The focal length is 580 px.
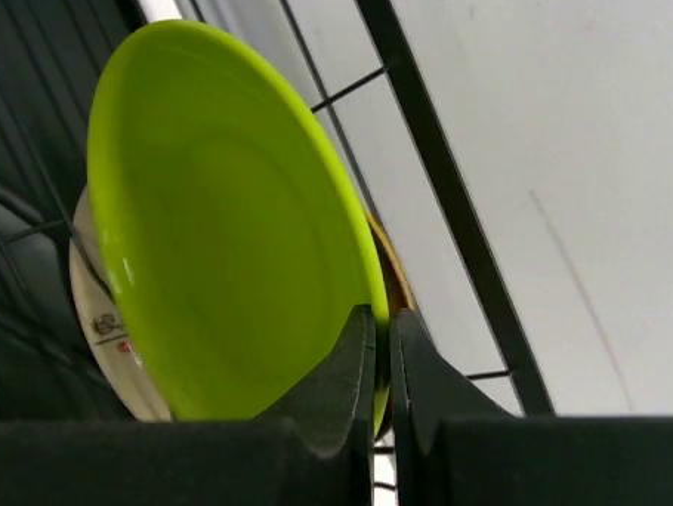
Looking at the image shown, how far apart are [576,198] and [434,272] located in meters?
0.109

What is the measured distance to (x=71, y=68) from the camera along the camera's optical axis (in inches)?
11.88

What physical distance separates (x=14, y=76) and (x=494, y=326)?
0.820 ft

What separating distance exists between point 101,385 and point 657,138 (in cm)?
30.6

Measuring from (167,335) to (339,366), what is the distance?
0.440ft

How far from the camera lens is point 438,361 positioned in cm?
10.5

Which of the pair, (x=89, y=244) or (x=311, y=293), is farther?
(x=89, y=244)

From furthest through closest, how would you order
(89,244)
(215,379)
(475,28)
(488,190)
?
(488,190)
(475,28)
(89,244)
(215,379)

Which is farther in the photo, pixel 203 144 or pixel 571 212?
pixel 571 212

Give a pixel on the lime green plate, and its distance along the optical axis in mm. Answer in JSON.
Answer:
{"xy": [213, 219], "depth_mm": 203}

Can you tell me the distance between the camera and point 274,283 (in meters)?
0.191

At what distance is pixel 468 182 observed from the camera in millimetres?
376

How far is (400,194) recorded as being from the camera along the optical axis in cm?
39.3

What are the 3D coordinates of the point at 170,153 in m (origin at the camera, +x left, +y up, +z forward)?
(0.056, 0.034, 0.204)

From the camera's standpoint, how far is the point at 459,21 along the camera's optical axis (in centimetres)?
34.0

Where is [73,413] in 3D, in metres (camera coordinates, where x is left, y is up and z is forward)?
(0.117, -0.071, 0.272)

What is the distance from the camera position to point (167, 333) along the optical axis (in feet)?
0.734

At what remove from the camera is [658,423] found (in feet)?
0.108
